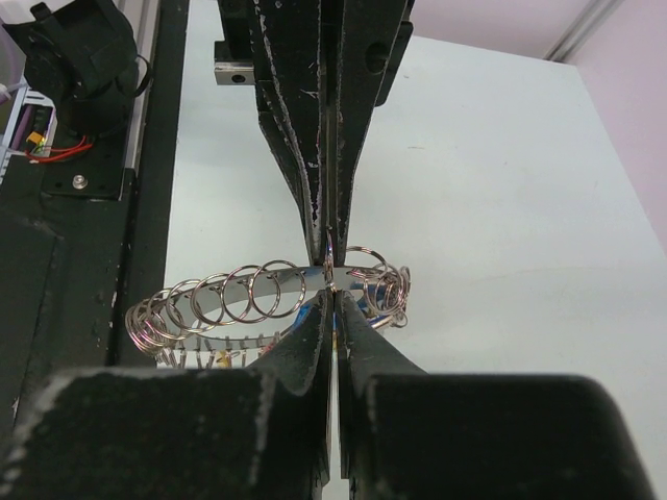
Say the depth of the surface at (x=53, y=239). (in inches) Round it. -> about 15 inches
Say the depth of the surface at (x=39, y=382). (in inches) Round it. -> about 13 inches
Say the depth of the surface at (x=207, y=173). (in inches) Round it. -> about 19 inches
Say the depth of the surface at (x=153, y=109). (in inches) Round it. -> about 19 inches
Say the depth of the surface at (x=369, y=43). (in inches) Round it. -> about 5 inches
Say the depth of the surface at (x=191, y=227). (in inches) Round it. -> about 17 inches
What is the direct line distance between the surface at (x=139, y=446) and the surface at (x=39, y=382), in inches? Round it. -> about 16 inches
If you measured straight from the surface at (x=153, y=109) to the surface at (x=369, y=43) with a ruler, what would you get, in inches? Round it. -> about 18 inches
